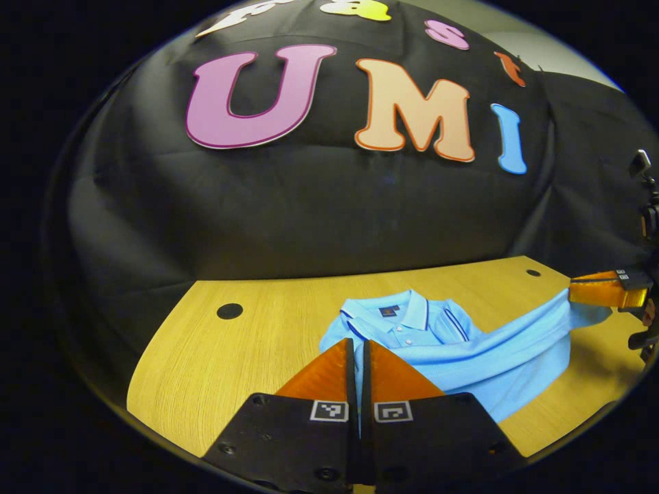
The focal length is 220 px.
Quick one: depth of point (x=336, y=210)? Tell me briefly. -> Maybe 0.449 m.
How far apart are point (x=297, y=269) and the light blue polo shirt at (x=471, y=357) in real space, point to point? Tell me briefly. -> Estimated: 0.399 m.
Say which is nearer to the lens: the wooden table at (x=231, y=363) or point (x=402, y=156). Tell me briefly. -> I'd say the wooden table at (x=231, y=363).
